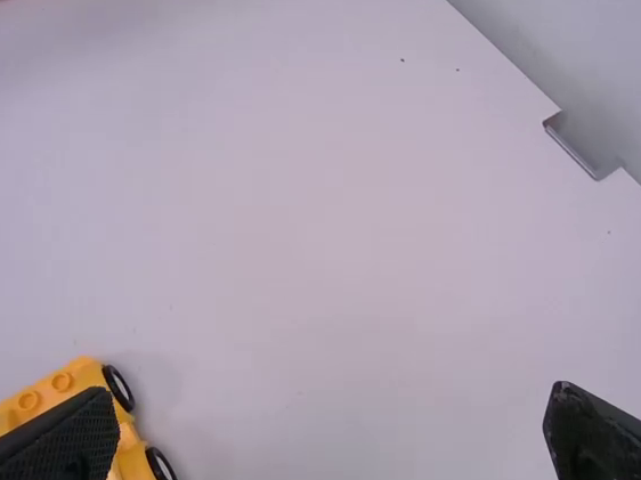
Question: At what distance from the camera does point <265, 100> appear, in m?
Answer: 0.344

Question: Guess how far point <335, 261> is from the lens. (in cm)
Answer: 29.1

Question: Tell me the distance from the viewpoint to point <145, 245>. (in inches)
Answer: 11.1

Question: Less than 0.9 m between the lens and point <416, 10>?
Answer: yes

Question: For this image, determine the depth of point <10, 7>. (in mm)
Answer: 360

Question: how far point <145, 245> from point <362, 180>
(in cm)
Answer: 15.2

